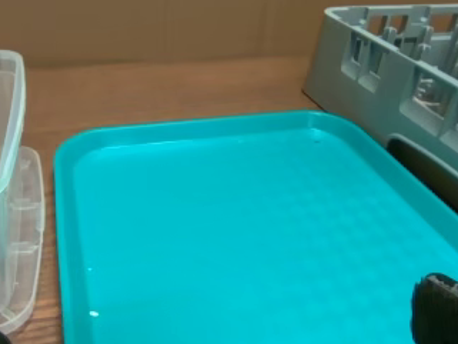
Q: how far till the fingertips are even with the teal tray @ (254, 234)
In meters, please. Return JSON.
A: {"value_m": 0.209}
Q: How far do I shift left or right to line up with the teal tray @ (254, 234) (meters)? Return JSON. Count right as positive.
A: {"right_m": 0.046}
